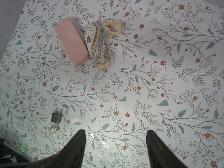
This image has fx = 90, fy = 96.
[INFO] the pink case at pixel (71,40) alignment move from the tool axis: left by 15.3 centimeters; up by 6.1 centimeters
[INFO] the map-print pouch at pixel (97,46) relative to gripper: left by 5.7 centimeters; up by 4.5 centimeters; forward by 26.3 centimeters
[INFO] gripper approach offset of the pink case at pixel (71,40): 29.4 centimeters
